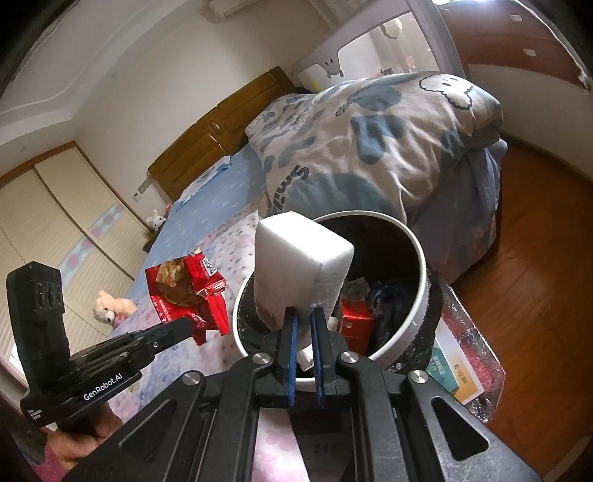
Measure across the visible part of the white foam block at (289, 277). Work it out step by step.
Real size ≈ 5.1 cm
Edges: (255, 263), (337, 297)
Size in the image = √((337 - 255)² + (297 - 263)²) = 89 px
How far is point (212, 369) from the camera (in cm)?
23.4
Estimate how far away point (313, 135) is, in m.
0.544
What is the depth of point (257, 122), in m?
1.786
